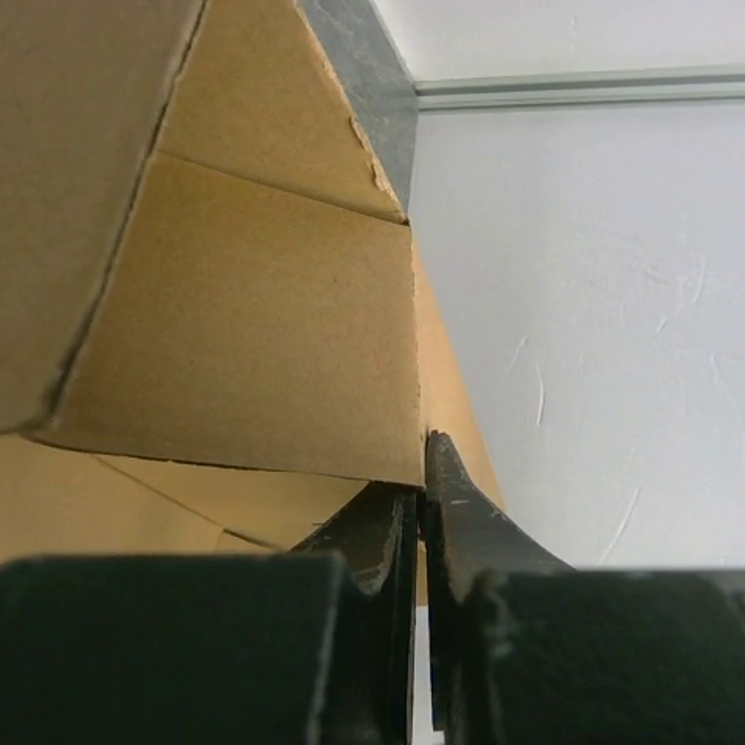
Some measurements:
left or right to line up w/ the box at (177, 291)? Tell me briefly. Measured against the claw, the box lies left.
Estimate the distance between the camera and the box. Answer in a sentence. The estimated depth of the box from the camera is 0.099 m.
